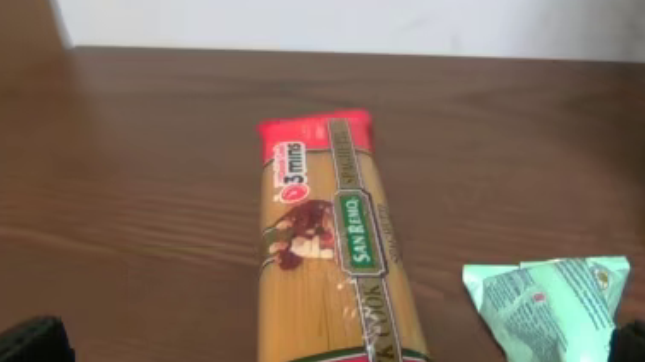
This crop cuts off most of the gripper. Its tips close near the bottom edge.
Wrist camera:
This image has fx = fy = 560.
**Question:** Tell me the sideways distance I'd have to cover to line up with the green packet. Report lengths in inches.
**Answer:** Right by 3.9 inches

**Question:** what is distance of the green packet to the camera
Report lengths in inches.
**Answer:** 10.3 inches

